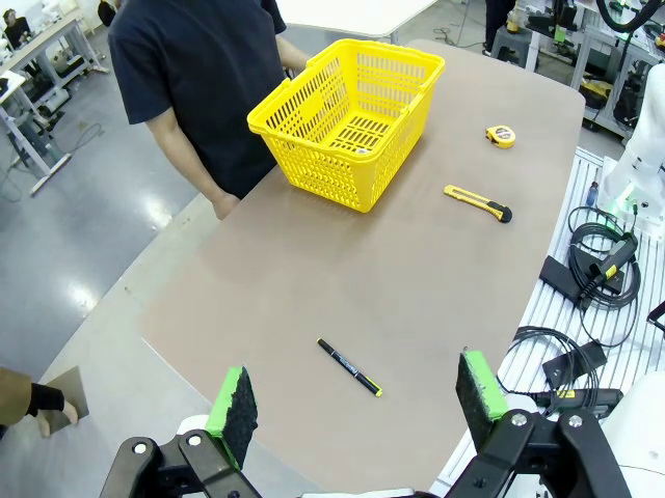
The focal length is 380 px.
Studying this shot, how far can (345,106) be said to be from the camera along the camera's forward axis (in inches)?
33.69

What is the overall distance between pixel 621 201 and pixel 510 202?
424mm

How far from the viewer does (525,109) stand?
33.40 inches

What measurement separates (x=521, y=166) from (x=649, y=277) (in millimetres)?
464

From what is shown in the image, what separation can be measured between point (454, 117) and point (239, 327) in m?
0.69

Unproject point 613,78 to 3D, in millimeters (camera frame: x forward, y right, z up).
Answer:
(1875, 1965, 1219)

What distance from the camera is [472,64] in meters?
0.98

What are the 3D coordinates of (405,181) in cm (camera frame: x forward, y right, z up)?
(75.8, 15.4, 14.9)

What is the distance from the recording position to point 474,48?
2591 mm

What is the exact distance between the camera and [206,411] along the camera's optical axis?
1.39m

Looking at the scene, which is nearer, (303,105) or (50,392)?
(303,105)

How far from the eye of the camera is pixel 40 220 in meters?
2.23

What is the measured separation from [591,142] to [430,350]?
2186 millimetres

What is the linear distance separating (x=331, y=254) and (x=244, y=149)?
40.5 cm

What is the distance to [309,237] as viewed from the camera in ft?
2.34

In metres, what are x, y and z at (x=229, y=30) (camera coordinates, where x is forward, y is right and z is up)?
(0.688, -0.219, 0.478)

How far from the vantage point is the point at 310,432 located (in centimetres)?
52.3

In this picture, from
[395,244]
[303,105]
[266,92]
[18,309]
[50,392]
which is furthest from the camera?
[18,309]

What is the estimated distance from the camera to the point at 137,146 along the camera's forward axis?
97.05 inches

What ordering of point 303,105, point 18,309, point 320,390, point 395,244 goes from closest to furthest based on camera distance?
point 320,390, point 395,244, point 303,105, point 18,309

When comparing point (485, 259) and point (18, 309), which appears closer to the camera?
point (485, 259)

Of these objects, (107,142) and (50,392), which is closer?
(50,392)

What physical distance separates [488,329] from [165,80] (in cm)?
81.4
